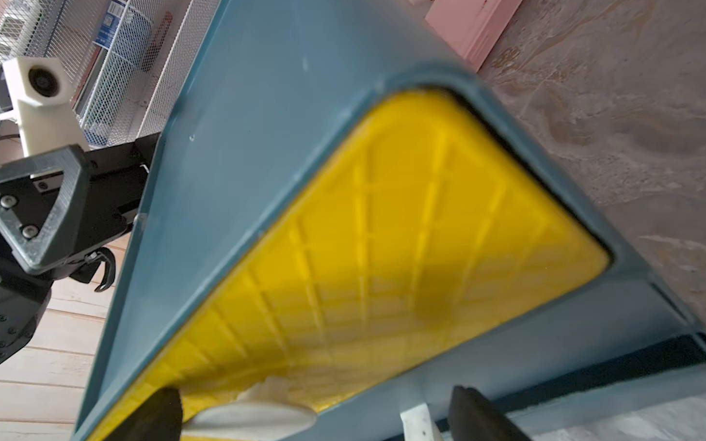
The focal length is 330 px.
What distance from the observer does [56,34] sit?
0.403 metres

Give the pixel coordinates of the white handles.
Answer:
(253, 418)

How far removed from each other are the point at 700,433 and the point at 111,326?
0.268 meters

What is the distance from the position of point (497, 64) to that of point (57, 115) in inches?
14.57

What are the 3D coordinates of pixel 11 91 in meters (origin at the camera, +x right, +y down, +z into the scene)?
(-0.239, -0.084, 0.202)

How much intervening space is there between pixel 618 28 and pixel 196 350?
322 mm

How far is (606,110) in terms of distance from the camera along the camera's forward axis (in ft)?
0.779

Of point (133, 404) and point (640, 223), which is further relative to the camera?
point (640, 223)

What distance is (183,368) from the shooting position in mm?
82

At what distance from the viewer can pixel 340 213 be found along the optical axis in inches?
2.16

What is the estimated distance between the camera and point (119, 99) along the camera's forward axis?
1.528 ft

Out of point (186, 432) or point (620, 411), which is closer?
point (186, 432)

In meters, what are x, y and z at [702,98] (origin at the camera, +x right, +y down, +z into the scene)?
(0.194, -0.063, 0.204)

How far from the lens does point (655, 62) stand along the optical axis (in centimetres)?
22.6

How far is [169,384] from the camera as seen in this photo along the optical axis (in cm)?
8.7

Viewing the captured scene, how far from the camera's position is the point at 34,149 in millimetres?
200

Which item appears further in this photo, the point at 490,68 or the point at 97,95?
the point at 97,95

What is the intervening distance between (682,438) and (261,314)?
0.697 ft
